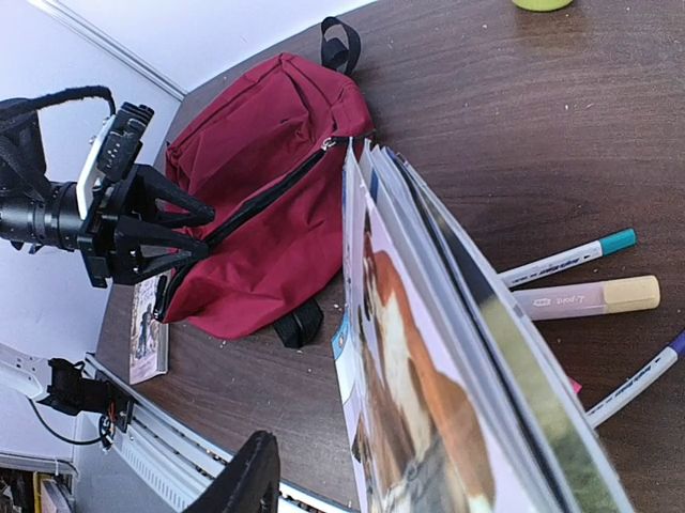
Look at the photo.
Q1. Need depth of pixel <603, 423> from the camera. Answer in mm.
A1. 191 mm

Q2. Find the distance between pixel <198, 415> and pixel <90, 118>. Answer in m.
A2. 0.748 m

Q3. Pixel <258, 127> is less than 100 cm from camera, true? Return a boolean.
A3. true

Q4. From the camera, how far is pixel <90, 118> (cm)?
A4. 68.7 cm

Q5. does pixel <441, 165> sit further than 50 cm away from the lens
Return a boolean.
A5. false

